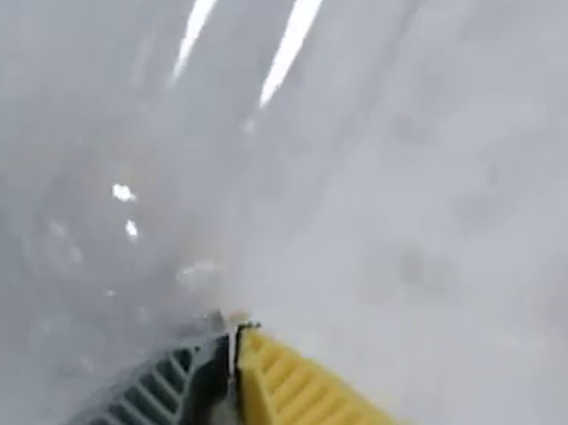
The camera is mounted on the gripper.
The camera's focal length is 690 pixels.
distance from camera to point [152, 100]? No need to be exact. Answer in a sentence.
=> The distance between the lens and point [152, 100] is 12 centimetres.
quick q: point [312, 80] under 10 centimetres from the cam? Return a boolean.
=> false
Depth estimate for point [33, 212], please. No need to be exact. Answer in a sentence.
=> Along the camera's viewing axis, point [33, 212] is 13 centimetres out.
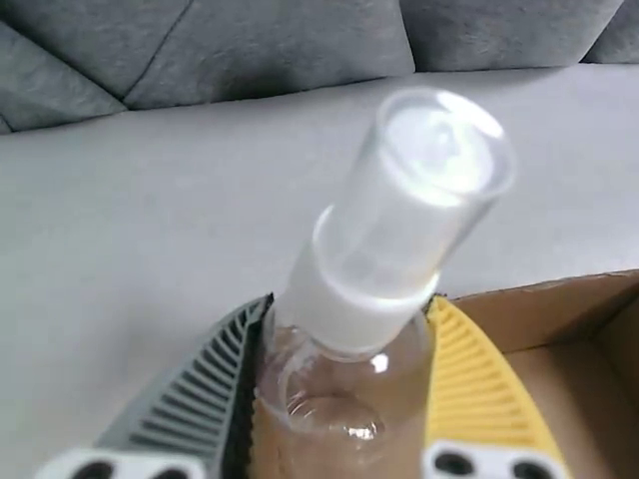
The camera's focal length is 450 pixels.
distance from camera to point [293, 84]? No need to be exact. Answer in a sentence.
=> The distance between the lens and point [293, 84] is 28 centimetres.
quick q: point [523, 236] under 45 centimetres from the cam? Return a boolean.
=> true
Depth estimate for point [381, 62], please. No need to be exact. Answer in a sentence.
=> Along the camera's viewing axis, point [381, 62] is 28 centimetres out.
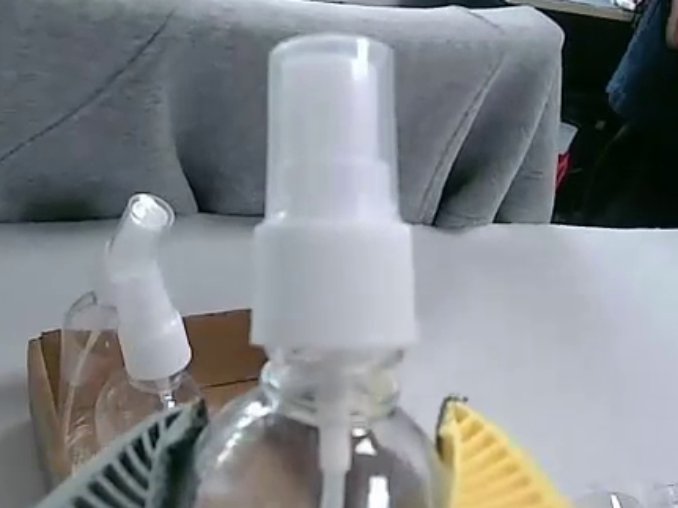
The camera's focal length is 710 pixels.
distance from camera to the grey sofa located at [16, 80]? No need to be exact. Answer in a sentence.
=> The distance between the lens and the grey sofa located at [16, 80] is 40 centimetres.
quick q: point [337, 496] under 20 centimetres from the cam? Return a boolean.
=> true
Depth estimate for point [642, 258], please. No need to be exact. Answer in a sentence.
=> Along the camera's viewing axis, point [642, 258] is 62 centimetres out.
